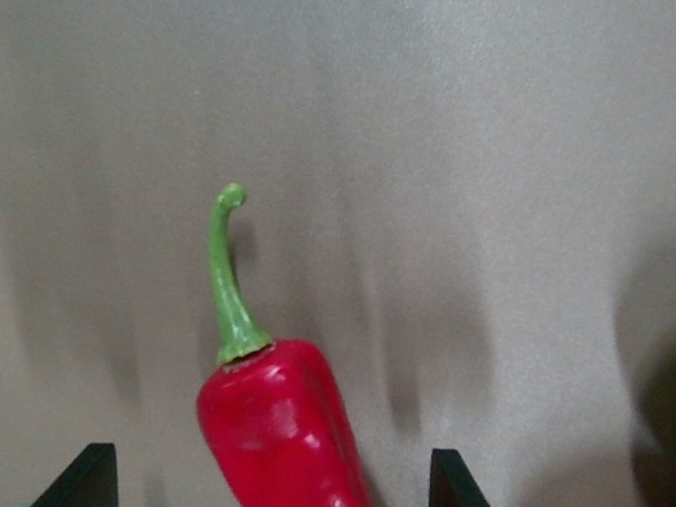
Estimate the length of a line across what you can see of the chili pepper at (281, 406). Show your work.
Physical span ~ 4.0 cm
Edges: (204, 436), (335, 386)
Span in the image = sqrt((335 - 204)**2 + (436 - 386)**2) = 140 px
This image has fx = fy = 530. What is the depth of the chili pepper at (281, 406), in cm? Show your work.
Depth = focal length * physical span / span in the image = 530 * 4.0 / 140 = 15.1 cm
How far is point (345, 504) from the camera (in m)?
0.138
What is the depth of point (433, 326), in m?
0.167
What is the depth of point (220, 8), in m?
0.167
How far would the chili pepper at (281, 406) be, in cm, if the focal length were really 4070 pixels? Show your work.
Depth = focal length * physical span / span in the image = 4070 * 4.0 / 140 = 116.3 cm
